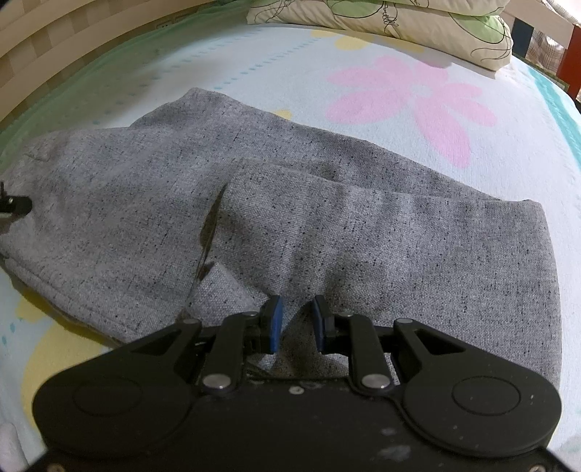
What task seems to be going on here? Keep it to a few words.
Folding a garment
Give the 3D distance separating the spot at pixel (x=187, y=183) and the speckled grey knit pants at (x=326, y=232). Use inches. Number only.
3.9
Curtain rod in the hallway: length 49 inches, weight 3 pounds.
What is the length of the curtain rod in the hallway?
The curtain rod in the hallway is 49 inches long.
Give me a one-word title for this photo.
Laundry
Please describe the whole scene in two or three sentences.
A grey cloth garment lies partly folded on a light sheet printed with pastel flowers. A black two-fingered gripper with blue-edged tips reaches in from the bottom of the view, and a patterned pillow or cushion sits at the top. Part of another dark gripper tip shows at the left edge.
